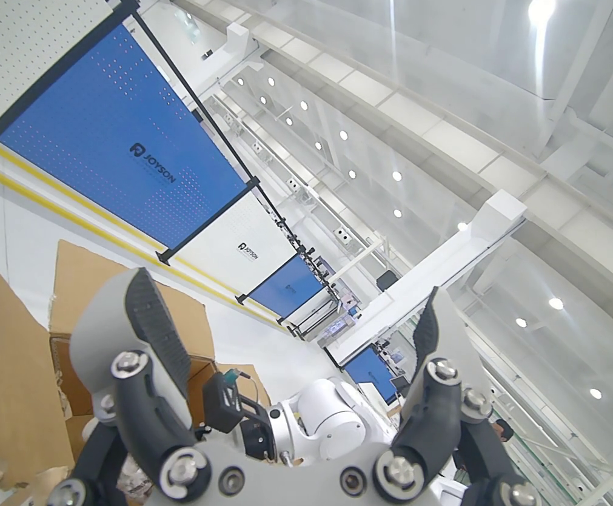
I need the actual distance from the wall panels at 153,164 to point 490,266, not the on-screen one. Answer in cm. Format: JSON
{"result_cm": 922}
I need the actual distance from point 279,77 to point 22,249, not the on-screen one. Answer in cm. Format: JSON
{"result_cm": 1247}
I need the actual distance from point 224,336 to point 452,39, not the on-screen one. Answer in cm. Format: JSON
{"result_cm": 825}
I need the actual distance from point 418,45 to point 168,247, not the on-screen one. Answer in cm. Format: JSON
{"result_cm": 836}
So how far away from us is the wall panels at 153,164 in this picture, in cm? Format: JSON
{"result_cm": 209}
